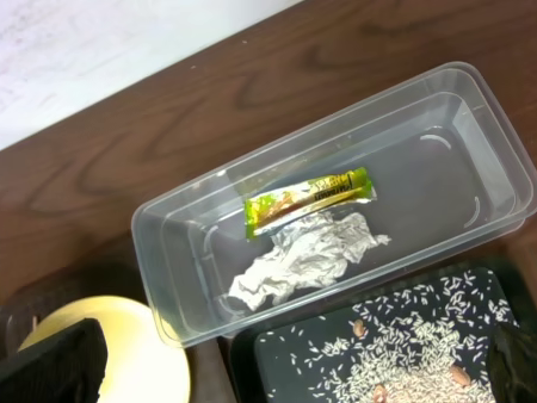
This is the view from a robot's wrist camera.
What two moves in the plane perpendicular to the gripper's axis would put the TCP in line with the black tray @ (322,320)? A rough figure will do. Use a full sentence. The sideways and vertical offset from the gripper's axis to the black tray @ (322,320) is 3 centimetres right and 19 centimetres down.
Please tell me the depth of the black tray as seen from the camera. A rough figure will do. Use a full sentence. The black tray is at a depth of 39 centimetres.
